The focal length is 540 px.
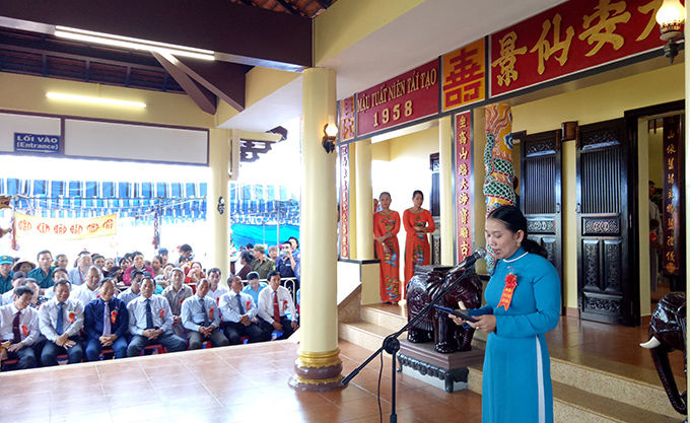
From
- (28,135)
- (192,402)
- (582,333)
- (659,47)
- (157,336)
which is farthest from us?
(28,135)

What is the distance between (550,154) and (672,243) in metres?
1.69

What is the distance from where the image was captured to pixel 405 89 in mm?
5727

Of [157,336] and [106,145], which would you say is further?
[106,145]

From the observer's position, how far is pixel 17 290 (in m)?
5.61

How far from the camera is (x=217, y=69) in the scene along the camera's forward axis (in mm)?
6359

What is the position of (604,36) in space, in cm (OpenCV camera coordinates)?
(177, -120, 368)

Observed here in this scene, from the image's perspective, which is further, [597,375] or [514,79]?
[514,79]

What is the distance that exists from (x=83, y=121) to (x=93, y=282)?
103 inches

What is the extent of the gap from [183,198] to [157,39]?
21.7 feet

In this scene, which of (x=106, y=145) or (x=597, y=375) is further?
(x=106, y=145)

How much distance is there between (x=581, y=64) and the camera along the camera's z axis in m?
3.85

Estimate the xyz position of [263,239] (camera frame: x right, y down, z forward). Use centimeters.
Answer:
(-226, 79, 1495)

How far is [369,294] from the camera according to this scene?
21.2 ft

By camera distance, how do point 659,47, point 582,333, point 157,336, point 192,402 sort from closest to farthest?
point 659,47, point 192,402, point 582,333, point 157,336

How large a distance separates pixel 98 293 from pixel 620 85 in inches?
240

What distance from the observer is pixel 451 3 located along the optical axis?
3572 millimetres

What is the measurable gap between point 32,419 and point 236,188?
9.81 m

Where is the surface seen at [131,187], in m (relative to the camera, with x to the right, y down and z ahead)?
(-4.13, -0.47, 10.44)

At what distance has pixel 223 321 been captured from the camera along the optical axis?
662cm

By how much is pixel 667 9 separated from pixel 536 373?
1.92 m

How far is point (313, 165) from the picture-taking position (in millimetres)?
4648

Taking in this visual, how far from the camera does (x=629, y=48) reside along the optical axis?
3.51 m
